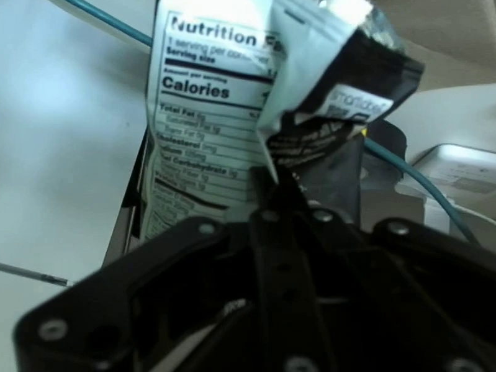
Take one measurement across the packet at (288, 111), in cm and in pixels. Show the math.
True span ≈ 7.5 cm
Endpoints: (146, 97), (372, 120)
Span in the image = √((372 - 146)² + (120 - 97)²) = 227 px
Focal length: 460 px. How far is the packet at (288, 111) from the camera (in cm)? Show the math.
Depth = focal length · true span / span in the image = 460 · 7.5 / 227 = 15.2 cm
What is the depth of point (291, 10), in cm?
13.6
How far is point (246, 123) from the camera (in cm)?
15.6
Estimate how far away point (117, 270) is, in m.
0.10
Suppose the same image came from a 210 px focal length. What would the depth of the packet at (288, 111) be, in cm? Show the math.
Depth = focal length · true span / span in the image = 210 · 7.5 / 227 = 6.9 cm
